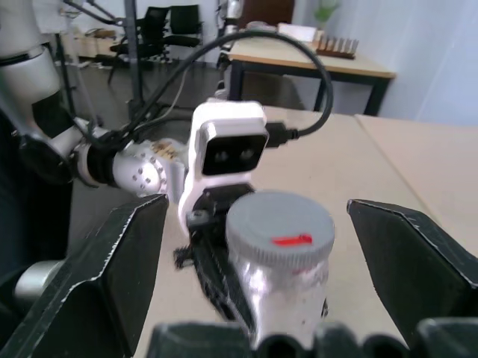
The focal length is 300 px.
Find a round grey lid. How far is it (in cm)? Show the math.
Position in the image: (276, 229)
Edges: (226, 224), (333, 235)
Apparent size = sqrt((333 - 226)^2 + (235 - 224)^2) = 108 px
Real size ≈ 4.6 cm
Distance = focal length * real size / apparent size = 300 * 4.6 / 108 = 12.8 cm
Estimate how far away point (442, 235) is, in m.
0.068
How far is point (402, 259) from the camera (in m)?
0.074
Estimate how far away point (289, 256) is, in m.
0.114
